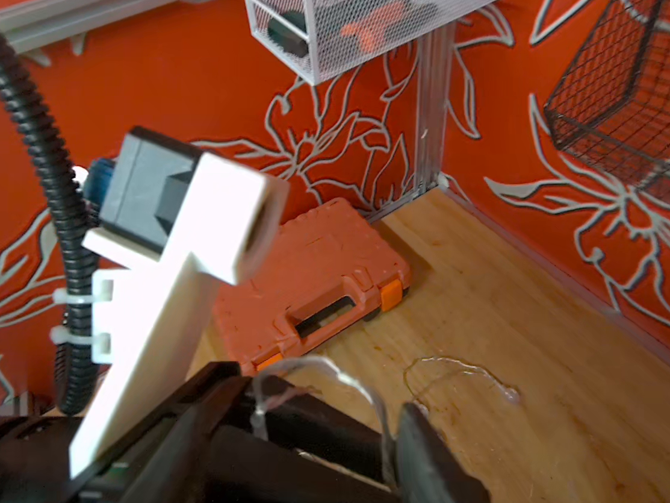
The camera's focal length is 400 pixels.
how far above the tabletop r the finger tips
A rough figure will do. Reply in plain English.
The drop is 411 millimeters.

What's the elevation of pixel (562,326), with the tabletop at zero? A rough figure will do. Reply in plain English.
It's 0 millimeters up.

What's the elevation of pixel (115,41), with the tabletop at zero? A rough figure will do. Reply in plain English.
It's 377 millimeters up.

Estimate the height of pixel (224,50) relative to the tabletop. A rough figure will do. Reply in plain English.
It's 330 millimeters up.

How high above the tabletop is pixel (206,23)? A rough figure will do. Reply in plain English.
Its height is 364 millimeters.

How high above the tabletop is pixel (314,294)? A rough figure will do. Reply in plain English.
Its height is 55 millimeters.

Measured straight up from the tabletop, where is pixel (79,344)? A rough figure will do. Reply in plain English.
It's 406 millimeters up.

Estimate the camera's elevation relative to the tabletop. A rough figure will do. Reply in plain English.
The camera is at 511 millimeters.

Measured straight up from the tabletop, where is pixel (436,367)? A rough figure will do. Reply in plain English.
It's 0 millimeters up.

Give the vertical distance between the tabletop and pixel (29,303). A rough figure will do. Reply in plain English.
Its height is 131 millimeters.

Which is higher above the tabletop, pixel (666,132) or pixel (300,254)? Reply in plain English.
It's pixel (666,132).

